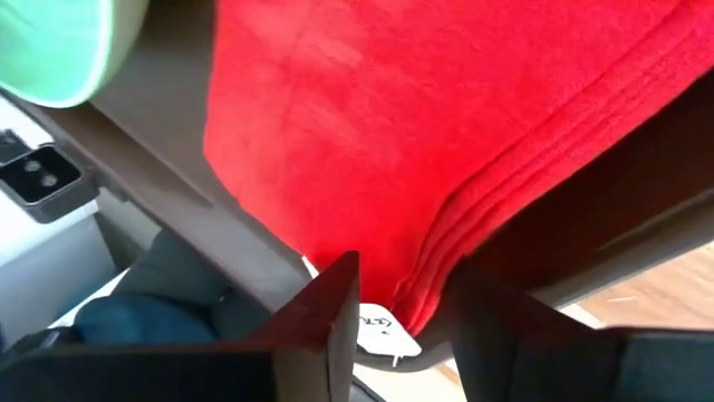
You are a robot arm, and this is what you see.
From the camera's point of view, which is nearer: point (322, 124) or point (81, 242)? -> point (322, 124)
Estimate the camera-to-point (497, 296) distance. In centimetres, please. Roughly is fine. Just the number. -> 7
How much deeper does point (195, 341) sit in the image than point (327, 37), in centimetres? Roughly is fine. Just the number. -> 57
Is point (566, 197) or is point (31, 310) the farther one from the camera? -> point (31, 310)
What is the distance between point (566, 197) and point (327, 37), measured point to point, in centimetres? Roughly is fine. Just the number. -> 8
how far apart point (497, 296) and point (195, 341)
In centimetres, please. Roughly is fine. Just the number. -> 73
